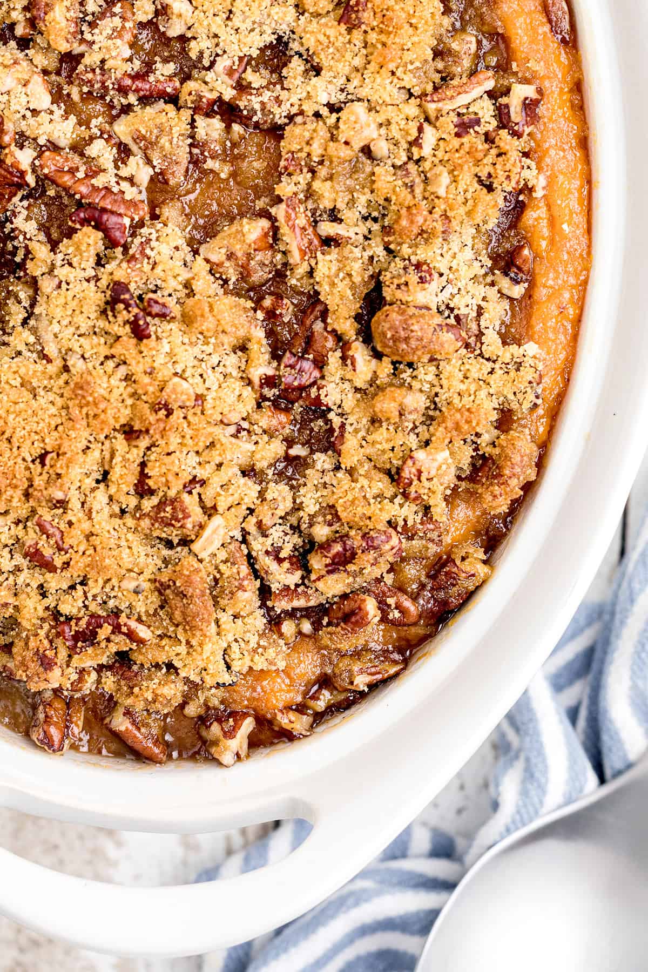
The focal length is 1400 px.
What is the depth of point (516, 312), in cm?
34.2
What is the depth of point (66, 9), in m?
0.333
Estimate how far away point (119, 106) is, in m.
0.338
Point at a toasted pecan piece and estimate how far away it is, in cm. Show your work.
Pixel: (85, 184)
Edges: (39, 155), (144, 218)
Apparent size = sqrt((144 - 39)^2 + (218 - 155)^2) = 122 px
True size: about 2.9 cm
Distance = focal length * true size / apparent size = 1400 * 2.9 / 122 = 33.3 cm
